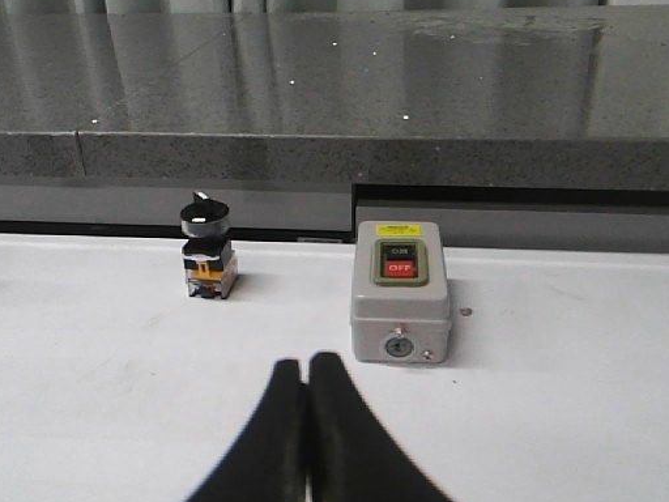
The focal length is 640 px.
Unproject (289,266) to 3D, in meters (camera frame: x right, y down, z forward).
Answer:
(-0.036, 0.012, 0.511)

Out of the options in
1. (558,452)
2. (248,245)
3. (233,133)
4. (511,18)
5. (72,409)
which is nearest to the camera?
(558,452)

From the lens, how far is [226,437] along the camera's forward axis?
13.90 inches

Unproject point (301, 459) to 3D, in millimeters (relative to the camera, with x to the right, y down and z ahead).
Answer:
(-4, 26, 81)

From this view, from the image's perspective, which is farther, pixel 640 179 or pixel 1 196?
pixel 1 196

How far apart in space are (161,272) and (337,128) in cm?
18.0

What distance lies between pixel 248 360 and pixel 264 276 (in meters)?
0.101

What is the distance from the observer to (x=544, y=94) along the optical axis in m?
0.576

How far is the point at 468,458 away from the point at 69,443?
0.693 feet

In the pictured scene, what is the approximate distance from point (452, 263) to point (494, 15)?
582 millimetres

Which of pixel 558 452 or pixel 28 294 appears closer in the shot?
pixel 558 452

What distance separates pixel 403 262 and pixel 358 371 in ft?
0.240

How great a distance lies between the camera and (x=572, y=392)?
1.247ft

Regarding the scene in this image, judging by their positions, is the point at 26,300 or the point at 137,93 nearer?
the point at 26,300

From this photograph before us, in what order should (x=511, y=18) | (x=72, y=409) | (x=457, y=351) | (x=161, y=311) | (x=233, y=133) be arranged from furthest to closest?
(x=511, y=18)
(x=233, y=133)
(x=161, y=311)
(x=457, y=351)
(x=72, y=409)

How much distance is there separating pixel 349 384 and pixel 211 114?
0.479 meters

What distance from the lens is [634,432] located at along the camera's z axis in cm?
35.4

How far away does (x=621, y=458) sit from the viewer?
0.338m

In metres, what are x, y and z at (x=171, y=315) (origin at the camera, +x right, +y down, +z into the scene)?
(-0.115, 0.046, 0.452)

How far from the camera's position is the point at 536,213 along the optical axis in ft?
1.685

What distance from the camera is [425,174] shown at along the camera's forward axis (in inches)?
19.46

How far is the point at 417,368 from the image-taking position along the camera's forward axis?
1.312ft

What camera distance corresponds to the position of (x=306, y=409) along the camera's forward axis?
0.092 m
